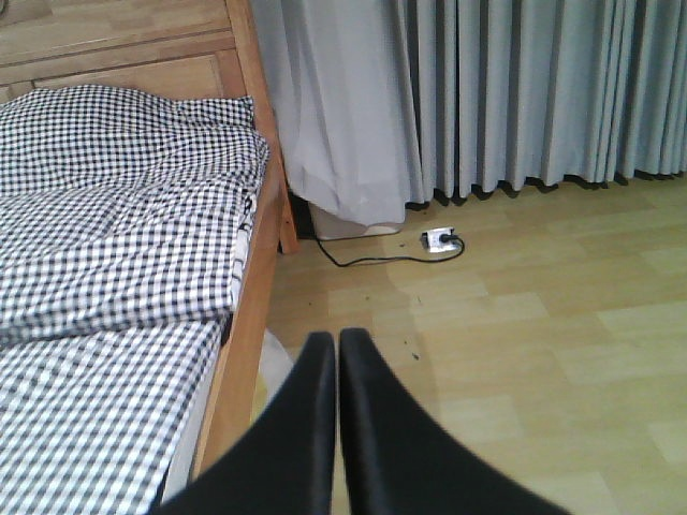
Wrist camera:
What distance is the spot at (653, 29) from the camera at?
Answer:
1.81 meters.
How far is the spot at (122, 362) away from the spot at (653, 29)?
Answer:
1.93 meters.
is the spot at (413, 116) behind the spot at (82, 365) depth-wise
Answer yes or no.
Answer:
Yes.
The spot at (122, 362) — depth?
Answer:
0.82 meters.
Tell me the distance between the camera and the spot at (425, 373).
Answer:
1.37 meters.
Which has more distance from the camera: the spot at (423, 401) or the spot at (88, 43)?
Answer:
The spot at (88, 43).
